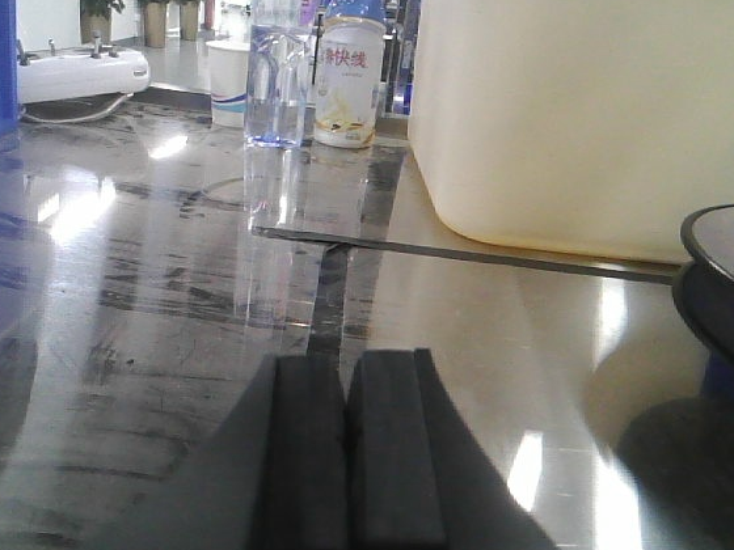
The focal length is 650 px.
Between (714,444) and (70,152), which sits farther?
(70,152)

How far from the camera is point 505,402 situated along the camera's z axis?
0.299 metres

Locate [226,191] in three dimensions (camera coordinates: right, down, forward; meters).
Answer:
(-0.114, -0.067, 0.513)

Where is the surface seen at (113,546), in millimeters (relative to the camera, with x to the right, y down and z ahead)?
(-25, 27, 64)

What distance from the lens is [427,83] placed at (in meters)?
0.579

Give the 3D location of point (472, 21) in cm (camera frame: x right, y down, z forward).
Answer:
(6.9, -16.6, 41.7)

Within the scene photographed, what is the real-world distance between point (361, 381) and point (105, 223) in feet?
1.220

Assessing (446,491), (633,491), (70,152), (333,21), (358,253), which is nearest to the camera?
(446,491)

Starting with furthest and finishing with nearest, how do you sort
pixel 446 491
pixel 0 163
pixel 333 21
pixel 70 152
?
pixel 333 21 > pixel 70 152 > pixel 0 163 > pixel 446 491

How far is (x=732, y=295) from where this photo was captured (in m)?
0.263

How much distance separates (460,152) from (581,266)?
0.382ft

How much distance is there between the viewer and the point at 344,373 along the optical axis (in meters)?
0.299

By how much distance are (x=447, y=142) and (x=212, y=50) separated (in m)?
0.359

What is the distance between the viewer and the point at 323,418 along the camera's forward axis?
0.096 meters

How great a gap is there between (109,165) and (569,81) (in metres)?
0.368

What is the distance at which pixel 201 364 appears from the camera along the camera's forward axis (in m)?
0.293

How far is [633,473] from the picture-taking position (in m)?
0.267

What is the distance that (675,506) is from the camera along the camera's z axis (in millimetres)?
253

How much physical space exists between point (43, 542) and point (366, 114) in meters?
0.582

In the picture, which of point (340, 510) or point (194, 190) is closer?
point (340, 510)

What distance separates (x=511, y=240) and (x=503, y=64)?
0.123m

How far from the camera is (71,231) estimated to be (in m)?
0.406

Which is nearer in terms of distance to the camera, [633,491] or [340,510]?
[340,510]
